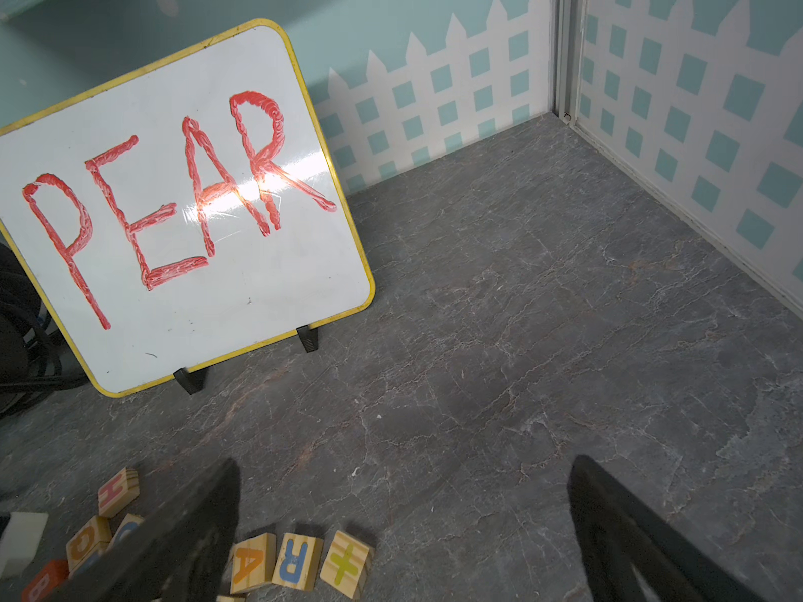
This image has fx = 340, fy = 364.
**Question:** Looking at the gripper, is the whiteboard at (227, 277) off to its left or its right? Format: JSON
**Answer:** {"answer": "left"}

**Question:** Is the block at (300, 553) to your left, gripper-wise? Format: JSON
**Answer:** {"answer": true}

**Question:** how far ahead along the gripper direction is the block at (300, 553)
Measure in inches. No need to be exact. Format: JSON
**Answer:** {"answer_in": 3}

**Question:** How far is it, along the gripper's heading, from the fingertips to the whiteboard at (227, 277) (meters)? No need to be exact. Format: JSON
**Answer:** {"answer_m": 0.27}

